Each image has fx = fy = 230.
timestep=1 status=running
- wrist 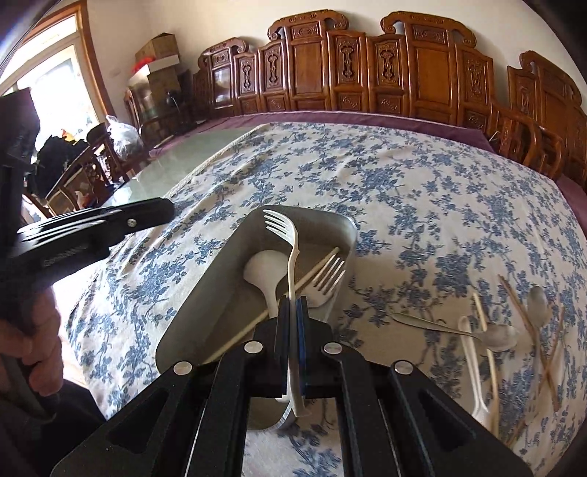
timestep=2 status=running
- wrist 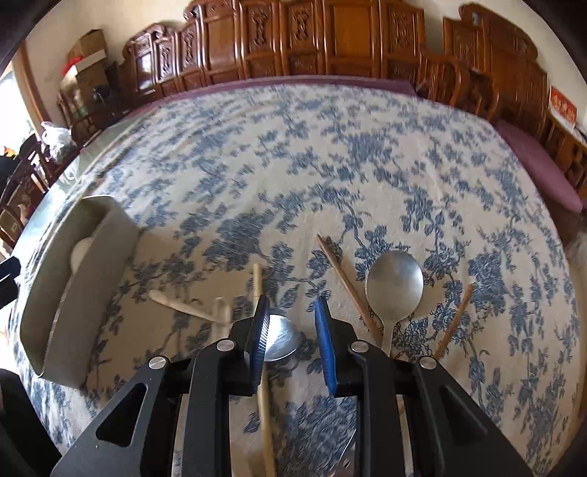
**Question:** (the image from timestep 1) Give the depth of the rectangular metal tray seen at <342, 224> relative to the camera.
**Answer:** 22.6 centimetres.

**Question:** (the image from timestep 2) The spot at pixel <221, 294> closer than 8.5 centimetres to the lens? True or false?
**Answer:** False.

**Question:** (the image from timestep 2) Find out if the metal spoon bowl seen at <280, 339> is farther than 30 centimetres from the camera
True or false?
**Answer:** False.

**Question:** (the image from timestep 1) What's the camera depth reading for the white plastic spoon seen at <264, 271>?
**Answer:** 23.5 centimetres.

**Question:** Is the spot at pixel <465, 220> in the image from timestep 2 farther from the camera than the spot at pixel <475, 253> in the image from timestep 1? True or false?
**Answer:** False.

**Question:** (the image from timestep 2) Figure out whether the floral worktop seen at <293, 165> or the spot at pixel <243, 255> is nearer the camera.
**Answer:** The spot at pixel <243, 255>.

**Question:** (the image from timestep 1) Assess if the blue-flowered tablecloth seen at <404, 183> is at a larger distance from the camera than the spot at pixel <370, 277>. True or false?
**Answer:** True.

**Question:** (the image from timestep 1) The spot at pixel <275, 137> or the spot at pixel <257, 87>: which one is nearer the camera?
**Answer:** The spot at pixel <275, 137>.

